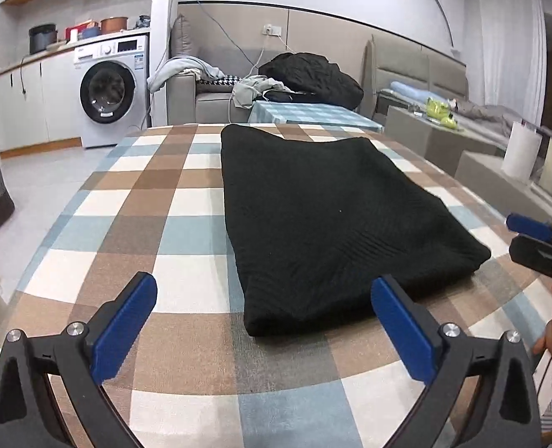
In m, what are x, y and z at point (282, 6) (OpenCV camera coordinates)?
(0.106, -2.275, 1.986)

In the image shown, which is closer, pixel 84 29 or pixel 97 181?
pixel 97 181

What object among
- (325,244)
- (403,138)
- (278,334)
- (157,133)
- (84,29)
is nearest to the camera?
(278,334)

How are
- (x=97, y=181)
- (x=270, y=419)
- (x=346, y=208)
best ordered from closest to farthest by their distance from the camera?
(x=270, y=419) < (x=346, y=208) < (x=97, y=181)

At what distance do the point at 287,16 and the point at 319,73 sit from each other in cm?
103.9

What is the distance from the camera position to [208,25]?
1.923 metres

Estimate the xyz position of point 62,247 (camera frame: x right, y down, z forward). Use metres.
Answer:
(-0.230, 0.032, 0.208)

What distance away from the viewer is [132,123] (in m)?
1.734

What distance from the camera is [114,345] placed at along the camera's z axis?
0.215 ft

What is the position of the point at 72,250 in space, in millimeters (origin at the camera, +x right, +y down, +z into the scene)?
(-213, 34, 208)

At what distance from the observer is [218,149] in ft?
1.554

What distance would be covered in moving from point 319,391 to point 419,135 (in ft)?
3.448

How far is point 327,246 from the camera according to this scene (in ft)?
0.789

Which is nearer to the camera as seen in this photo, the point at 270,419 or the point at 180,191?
the point at 270,419

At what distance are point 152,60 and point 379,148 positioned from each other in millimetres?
1889

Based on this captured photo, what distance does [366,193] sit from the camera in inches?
12.64

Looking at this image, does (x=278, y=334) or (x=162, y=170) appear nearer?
(x=278, y=334)

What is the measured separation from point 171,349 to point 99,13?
3.143 meters

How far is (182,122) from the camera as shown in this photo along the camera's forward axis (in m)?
1.667

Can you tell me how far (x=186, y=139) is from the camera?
0.515m

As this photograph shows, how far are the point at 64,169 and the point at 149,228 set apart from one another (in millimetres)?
1909

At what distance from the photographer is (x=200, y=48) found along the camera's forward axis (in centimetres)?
201.3

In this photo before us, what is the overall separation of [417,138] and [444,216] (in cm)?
82.4
